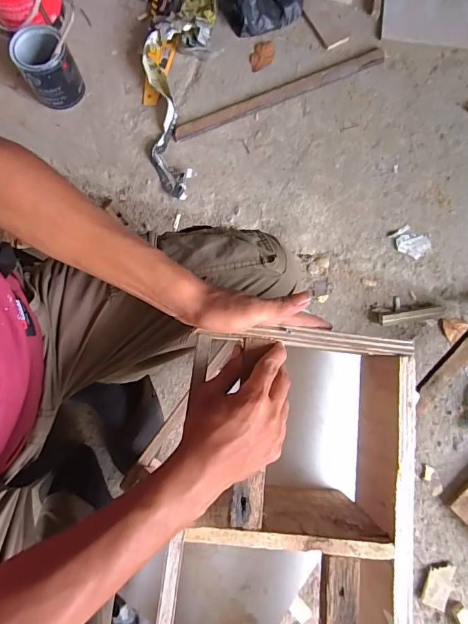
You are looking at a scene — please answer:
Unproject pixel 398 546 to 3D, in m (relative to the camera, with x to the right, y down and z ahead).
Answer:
(0.155, 0.218, 0.404)

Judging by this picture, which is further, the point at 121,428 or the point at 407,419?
the point at 121,428

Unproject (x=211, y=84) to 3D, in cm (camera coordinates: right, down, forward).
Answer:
(-5.2, -51.7, 82.8)

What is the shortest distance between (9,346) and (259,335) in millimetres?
240

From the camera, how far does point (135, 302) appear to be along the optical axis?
19.27 inches

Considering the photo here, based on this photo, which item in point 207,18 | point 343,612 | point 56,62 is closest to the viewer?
point 343,612

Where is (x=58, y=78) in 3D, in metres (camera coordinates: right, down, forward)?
(-0.356, -0.473, 0.727)

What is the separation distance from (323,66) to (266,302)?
75.1cm

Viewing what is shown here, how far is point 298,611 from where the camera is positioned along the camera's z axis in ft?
2.553

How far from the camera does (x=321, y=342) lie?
0.423 metres

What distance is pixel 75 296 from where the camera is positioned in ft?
1.603

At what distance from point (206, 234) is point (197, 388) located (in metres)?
0.221

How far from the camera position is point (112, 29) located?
82.9 centimetres

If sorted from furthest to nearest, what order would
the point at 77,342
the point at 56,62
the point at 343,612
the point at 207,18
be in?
1. the point at 207,18
2. the point at 56,62
3. the point at 77,342
4. the point at 343,612

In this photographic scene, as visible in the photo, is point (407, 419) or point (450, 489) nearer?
point (407, 419)

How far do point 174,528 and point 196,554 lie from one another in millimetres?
232

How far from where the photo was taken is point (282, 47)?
33.75 inches

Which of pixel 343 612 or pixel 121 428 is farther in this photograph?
pixel 121 428

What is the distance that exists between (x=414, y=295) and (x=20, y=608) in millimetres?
799

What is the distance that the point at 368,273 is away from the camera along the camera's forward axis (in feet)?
2.716

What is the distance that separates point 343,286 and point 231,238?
0.407 meters

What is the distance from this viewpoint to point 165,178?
0.807m

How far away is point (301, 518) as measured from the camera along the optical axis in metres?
0.441
